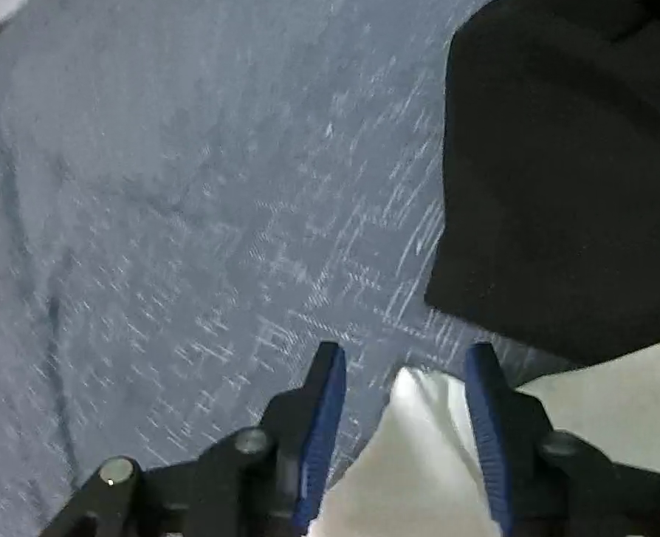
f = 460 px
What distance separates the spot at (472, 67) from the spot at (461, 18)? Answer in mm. 57 mm
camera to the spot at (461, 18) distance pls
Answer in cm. 21.4 cm
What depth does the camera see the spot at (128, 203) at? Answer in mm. 247 mm
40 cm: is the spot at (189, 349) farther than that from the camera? No
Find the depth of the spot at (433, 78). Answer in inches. 8.0 in
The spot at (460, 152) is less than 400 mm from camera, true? Yes
